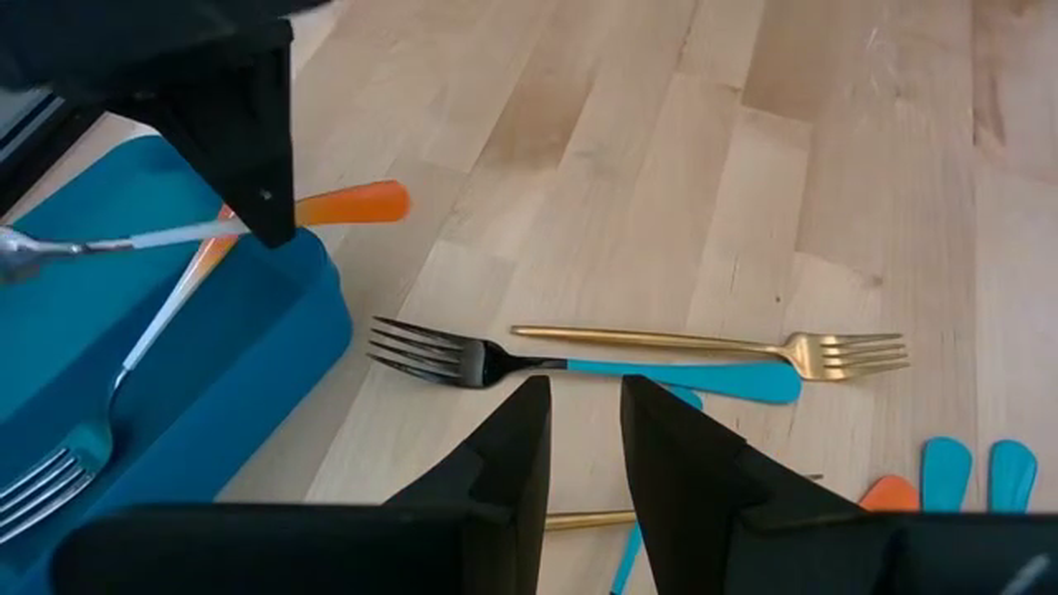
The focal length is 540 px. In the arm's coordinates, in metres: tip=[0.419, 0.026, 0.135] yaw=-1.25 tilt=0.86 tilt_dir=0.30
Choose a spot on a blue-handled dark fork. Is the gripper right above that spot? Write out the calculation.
Blue-handled dark fork: at (496, 361)
Where the gripper would land: (554, 504)
Offset right in the picture ≈ -0.027 m
Offset up in the picture ≈ 0.066 m
Picture right, in the arm's axes = (cos(yaw), sin(yaw)) = (cos(-1.25), sin(-1.25)) = (0.315, -0.949)
Picture up, in the arm's axes = (-sin(yaw), cos(yaw)) = (0.949, 0.315)
Move = offset right * picture right + offset up * picture up = -0.027 * (0.315, -0.949) + 0.066 * (0.949, 0.315) = (0.054, 0.046) m
Target = tip + move = (0.419, 0.026) + (0.054, 0.046) = (0.473, 0.072) m
Length of the move = sqrt(0.054^2 + 0.046^2) = 0.071 m
Lined up (within 0.02 m)? 0.071 >= 0.02, so no
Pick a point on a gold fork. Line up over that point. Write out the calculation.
Gold fork: at (711, 344)
Where the gripper would land: (554, 504)
Offset right in the picture ≈ 0.079 m
Offset up in the picture ≈ 0.074 m
Picture right, in the arm's axes = (cos(yaw), sin(yaw)) = (cos(-1.25), sin(-1.25)) = (0.315, -0.949)
Picture up, in the arm's axes = (-sin(yaw), cos(yaw)) = (0.949, 0.315)
Move = offset right * picture right + offset up * picture up = 0.079 * (0.315, -0.949) + 0.074 * (0.949, 0.315) = (0.095, -0.052) m
Target = tip + move = (0.419, 0.026) + (0.095, -0.052) = (0.514, -0.026) m
Length of the move = sqrt(0.095^2 + (-0.052)^2) = 0.108 m
Lined up before the move (within 0.02 m)? 0.108 >= 0.02, so no
